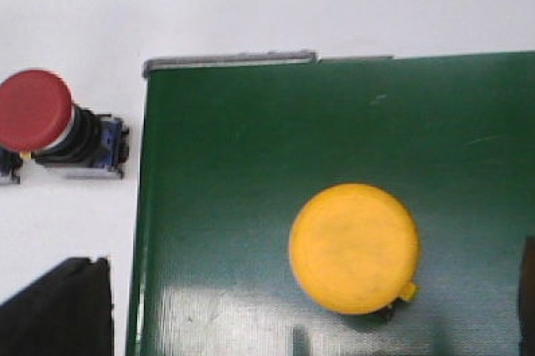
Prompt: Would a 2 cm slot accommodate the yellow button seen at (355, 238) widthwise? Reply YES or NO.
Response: NO

